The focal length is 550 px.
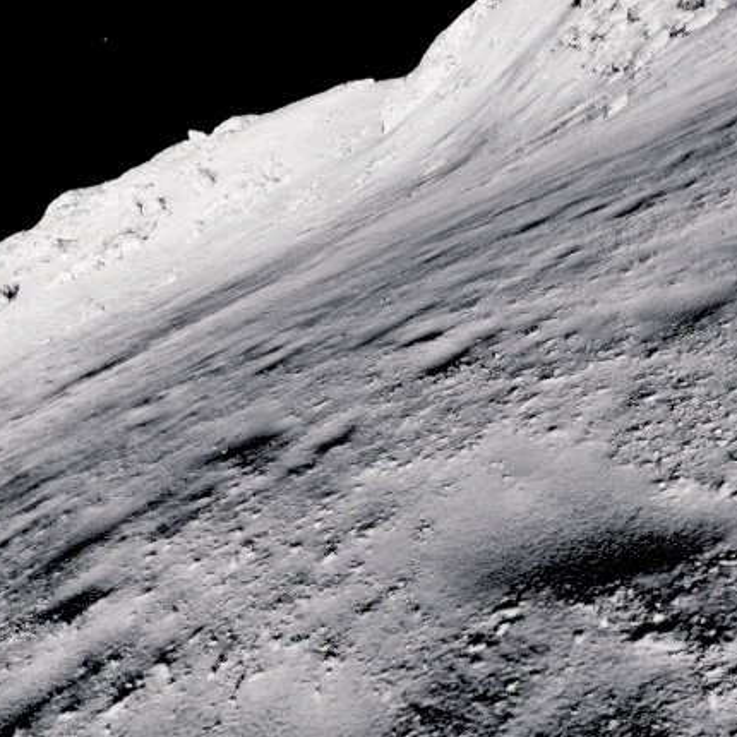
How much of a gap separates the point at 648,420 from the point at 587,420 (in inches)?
15.1

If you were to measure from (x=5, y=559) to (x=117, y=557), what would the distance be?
2367 mm

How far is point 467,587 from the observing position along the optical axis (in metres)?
2.73

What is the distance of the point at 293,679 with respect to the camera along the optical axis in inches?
107

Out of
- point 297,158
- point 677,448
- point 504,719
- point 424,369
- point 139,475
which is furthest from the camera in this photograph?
point 297,158

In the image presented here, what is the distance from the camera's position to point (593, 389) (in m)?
3.79

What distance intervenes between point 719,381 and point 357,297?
25.7 ft

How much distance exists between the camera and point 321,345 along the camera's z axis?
28.0 feet

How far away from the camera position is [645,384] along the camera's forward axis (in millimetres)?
3560

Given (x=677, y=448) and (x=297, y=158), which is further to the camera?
(x=297, y=158)

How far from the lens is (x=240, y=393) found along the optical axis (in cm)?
811

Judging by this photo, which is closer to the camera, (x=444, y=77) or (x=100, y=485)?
(x=100, y=485)

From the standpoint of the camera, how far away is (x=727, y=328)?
371cm

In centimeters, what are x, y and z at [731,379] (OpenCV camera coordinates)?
(217, 6, 320)

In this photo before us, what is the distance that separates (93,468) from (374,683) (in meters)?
6.83

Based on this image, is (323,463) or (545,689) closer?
(545,689)

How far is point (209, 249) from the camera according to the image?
5047 cm

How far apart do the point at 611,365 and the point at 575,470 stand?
120cm

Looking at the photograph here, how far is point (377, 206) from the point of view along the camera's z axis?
105 ft

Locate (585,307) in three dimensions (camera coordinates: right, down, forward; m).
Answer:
(2.09, -0.60, 5.15)

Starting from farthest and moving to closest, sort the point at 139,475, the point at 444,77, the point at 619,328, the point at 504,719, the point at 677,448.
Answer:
the point at 444,77, the point at 139,475, the point at 619,328, the point at 677,448, the point at 504,719

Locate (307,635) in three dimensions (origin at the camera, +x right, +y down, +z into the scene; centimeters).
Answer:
(-30, 135, 295)

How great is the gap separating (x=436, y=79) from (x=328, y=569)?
5388cm
